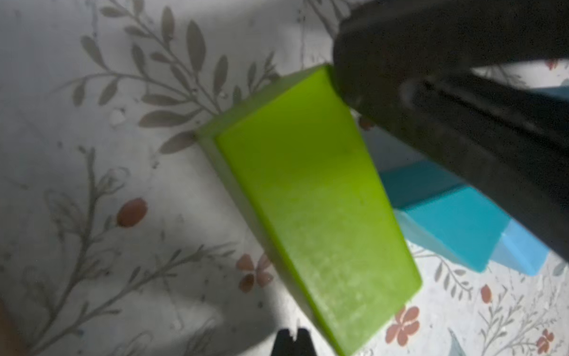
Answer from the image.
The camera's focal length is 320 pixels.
Q1. Less than 6 inches from the camera: is that where the spot at 235,74 is?
A1. yes

Q2. Can you measure the spot at 252,255 to the spot at 259,51? In inches, please. Number only.
A2. 2.2

Q3. Can you estimate how far the spot at 185,105 is from the spot at 53,306? In inches, please. Number only.
A3. 2.1

Q4. What is the distance between the camera and the spot at 53,306? In inches, please. Number only.
A4. 3.0

Q5. Who's farther from the camera here, the spot at 34,15 or the spot at 252,255?
A5. spot at 252,255

